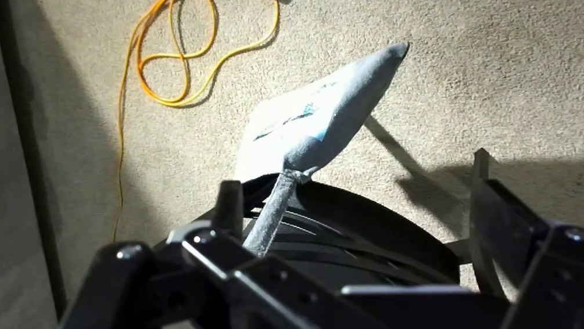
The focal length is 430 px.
Which one is closer to the lens, point [382, 4] or point [233, 204], in this image? point [233, 204]
How far from the camera would you say point [330, 82] is? Give it in mm. Number only. 788
Which one is less deep in the scene, point [293, 105] or point [488, 24]? point [293, 105]
what depth is point [249, 151] at
Give it in mm. Number only. 717
What's the z-distance of point [307, 224] from the camera? Give it in mm. Number only. 560
So how far is point [249, 151] from point [293, 105]? Give it in mm. Number only. 142
distance point [330, 82] and point [382, 4]
Give it in mm. Number only. 407
What's the straight distance from point [488, 24] over to point [307, 224]? Give it in mm. Number only. 759
